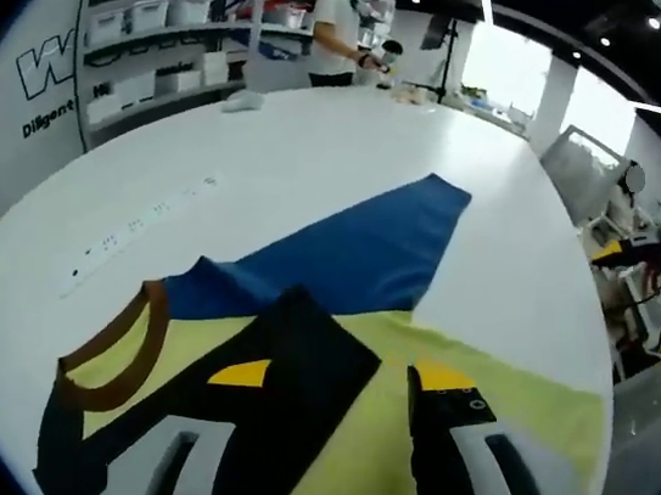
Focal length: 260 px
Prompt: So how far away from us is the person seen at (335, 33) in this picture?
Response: It's roughly 108.2 cm from the lens.

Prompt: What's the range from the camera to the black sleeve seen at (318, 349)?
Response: 16.7 cm, roughly.

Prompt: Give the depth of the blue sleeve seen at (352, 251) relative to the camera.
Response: About 24.8 cm from the camera.

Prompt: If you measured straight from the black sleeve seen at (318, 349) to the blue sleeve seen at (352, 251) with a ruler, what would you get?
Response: About 10.8 cm apart.

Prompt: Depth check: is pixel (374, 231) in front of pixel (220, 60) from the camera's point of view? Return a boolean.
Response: True

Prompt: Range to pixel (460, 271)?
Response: Looks like 24.5 cm.

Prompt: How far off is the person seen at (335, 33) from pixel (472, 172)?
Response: Best guess: 123.6 cm.

